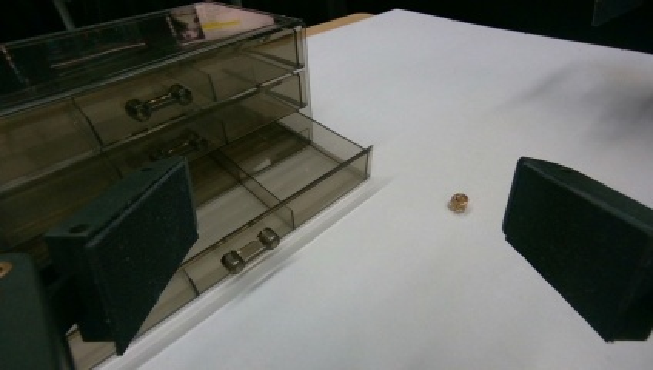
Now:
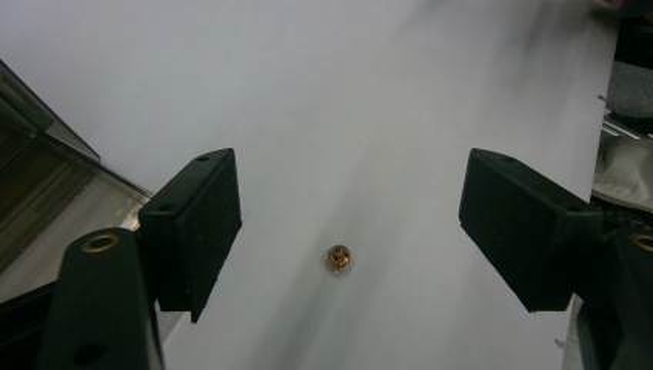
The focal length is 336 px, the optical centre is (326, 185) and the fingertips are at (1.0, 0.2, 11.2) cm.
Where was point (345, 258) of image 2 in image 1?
[464, 202]
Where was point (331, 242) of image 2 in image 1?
[455, 192]
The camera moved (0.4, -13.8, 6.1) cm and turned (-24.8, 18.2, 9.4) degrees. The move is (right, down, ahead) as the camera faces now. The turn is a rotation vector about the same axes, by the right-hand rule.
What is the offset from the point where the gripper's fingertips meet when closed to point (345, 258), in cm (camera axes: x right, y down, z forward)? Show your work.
In image 1: (464, 202)
Lens distortion: small
Without the rotation = (464, 202) rotated by (24.8, -18.2, -9.4) degrees = (344, 39)
Disparity in y = 39 - 258 = -219 px
Pixels from centre = 39 - 185 = -146 px
Depth = (focal length * move down - pixels from centre * move ahead) / disparity = (336 * (-13.8) - (-146) * 6.1) / (-219) = (-4636.8 - (-890.6)) / (-219) = -3746.2 / (-219) = 17.1 cm
Right of the camera = (x - centre x) * depth / focal length = (345 - 326) * 17.1 / 336 = 1.0 cm
Down from the camera = (y - centre y) * depth / focal length = (258 - 185) * 17.1 / 336 = 3.7 cm
Offset = (right, down, depth) - fingertips = (1.0, 3.7, 17.1) - (1.0, 0.2, 11.2) = (0.0, 3.5, 5.9) cm
Between the fingers? no
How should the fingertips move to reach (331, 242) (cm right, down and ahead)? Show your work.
In image 1: (455, 192)
Lens distortion: small
Without the rotation = (455, 192) rotated by (24.8, -18.2, -9.4) degrees = (335, 29)
Disparity in y = 29 - 242 = -213 px
Pixels from centre = 29 - 185 = -156 px
Depth = (focal length * move down - pixels from centre * move ahead) / disparity = (336 * (-13.8) - (-156) * 6.1) / (-213) = (-4636.8 - (-951.6)) / (-213) = -3685.2 / (-213) = 17.3 cm
Right of the camera = (x - centre x) * depth / focal length = (331 - 326) * 17.3 / 336 = 0.3 cm
Down from the camera = (y - centre y) * depth / focal length = (242 - 185) * 17.3 / 336 = 2.9 cm
Offset = (right, down, depth) - fingertips = (0.3, 2.9, 17.3) - (1.0, 0.2, 11.2) = (-0.7, 2.7, 6.1) cm
Between the fingers? no
